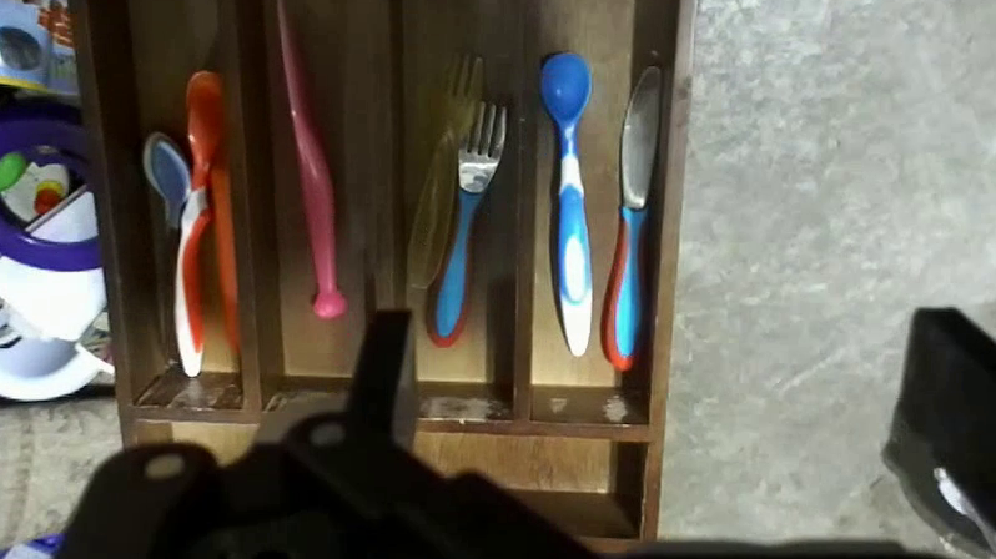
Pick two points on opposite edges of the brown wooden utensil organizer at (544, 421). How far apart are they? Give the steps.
Real size ≈ 28.6 cm
Opposite edges: (103, 244), (675, 253)
Size in the image = √((675 − 103)² + (253 − 244)²) = 572 px
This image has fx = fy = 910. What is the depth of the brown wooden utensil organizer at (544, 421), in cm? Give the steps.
Depth = focal length × real size ÷ size in the image = 910 × 28.6 ÷ 572 = 45.5 cm
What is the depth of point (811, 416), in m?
1.261
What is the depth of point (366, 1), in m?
0.442
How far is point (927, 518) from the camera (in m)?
1.283
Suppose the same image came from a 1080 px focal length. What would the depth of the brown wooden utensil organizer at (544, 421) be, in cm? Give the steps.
Depth = focal length × real size ÷ size in the image = 1080 × 28.6 ÷ 572 = 54.0 cm
